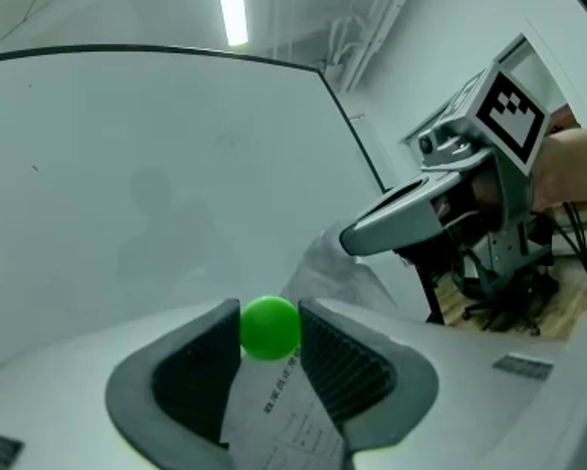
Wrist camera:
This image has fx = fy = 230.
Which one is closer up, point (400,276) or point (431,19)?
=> Between point (400,276) and point (431,19), the one closer to the camera is point (400,276).
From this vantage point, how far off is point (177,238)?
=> The camera is separated from point (177,238) by 11.8 inches.
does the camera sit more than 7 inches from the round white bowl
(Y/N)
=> I can't find the round white bowl in this picture.
